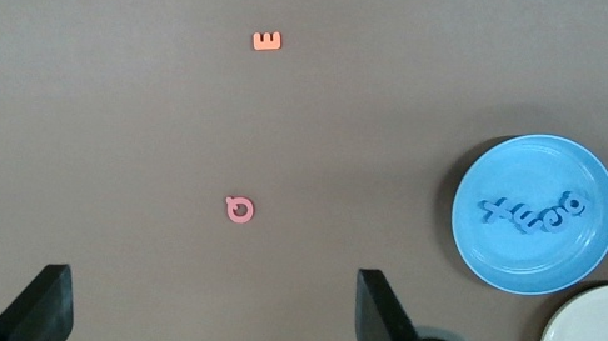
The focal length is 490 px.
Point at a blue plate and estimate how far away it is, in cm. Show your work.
Position in the image: (534, 204)
Opposite edges: (476, 273), (593, 155)
Size in the image = sqrt((593 - 476)^2 + (273 - 155)^2) = 166 px
True size: about 19.8 cm
Depth = focal length * true size / size in the image = 490 * 19.8 / 166 = 58.4 cm
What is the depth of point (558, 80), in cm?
58.9
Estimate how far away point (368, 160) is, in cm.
60.3
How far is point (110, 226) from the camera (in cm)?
61.9
